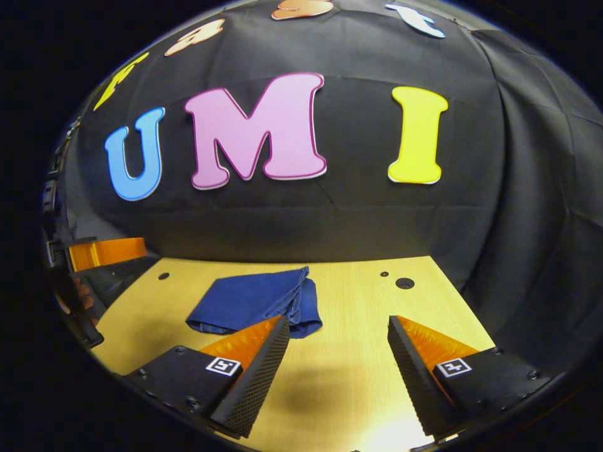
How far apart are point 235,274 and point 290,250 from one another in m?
0.216

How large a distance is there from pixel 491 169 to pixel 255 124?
0.691m

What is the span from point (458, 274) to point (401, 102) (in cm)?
72.7

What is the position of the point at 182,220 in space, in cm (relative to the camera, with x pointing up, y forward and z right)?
(2.2, 58.6, -39.9)

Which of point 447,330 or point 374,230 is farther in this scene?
point 374,230

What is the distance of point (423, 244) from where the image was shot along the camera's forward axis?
22.11 inches

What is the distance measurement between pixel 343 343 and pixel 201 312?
1.138ft

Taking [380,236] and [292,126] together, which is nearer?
[292,126]

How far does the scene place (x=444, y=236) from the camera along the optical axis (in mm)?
531

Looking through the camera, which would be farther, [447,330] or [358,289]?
[358,289]

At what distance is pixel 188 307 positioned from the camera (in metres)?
0.477

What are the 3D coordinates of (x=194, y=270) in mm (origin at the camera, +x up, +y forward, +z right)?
(-183, 666, -410)

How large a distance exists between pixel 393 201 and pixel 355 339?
40.0 cm

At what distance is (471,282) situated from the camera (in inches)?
22.47

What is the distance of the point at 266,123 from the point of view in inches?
16.24

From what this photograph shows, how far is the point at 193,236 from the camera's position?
24.73 inches

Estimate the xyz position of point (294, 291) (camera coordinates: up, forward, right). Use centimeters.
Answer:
(-17.3, 44.9, -1.9)

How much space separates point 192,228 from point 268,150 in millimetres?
385

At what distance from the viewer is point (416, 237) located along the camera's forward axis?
0.550 m

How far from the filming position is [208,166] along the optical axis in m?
0.472

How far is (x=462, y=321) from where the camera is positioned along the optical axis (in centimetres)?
30.2
